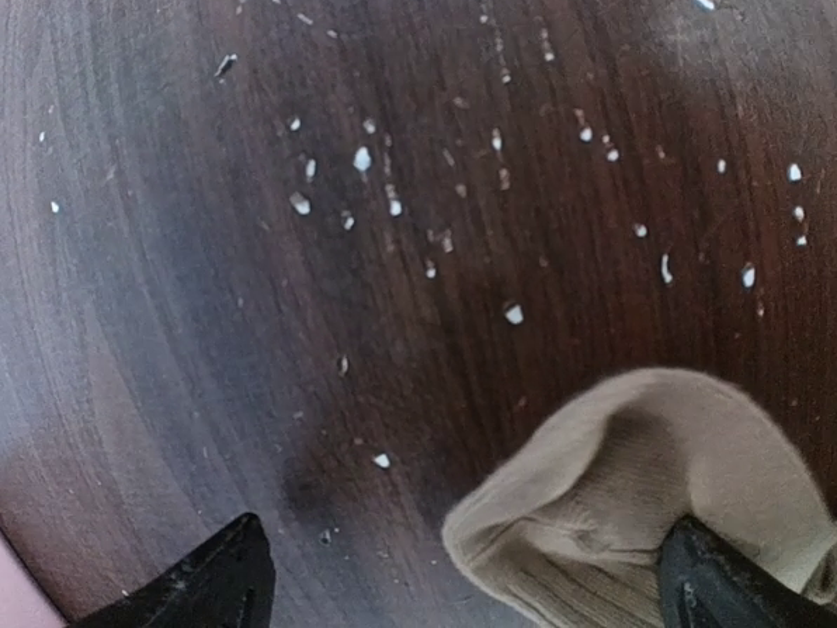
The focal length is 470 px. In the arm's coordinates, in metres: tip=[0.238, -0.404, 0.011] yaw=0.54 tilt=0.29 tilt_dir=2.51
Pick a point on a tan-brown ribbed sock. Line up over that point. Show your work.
Tan-brown ribbed sock: pixel (559, 533)
Spot straight below the gripper: (468, 539)
Offset right in the picture ≈ 0.019 m
Offset up in the picture ≈ 0.005 m
Picture right, in the arm's axes = (cos(yaw), sin(yaw)) = (cos(0.54), sin(0.54)) = (0.858, 0.514)
Picture up, in the arm's axes = (-sin(yaw), cos(yaw)) = (-0.514, 0.858)
Move = offset right × picture right + offset up × picture up = 0.019 × (0.858, 0.514) + 0.005 × (-0.514, 0.858) = (0.014, 0.014) m
New position = tip + move = (0.238, -0.404) + (0.014, 0.014) = (0.252, -0.390) m
Length of the move = √(0.014² + 0.014²) = 0.01980 m
Lined up before moving (within 0.02 m)? 0.01980 < 0.02, so yes
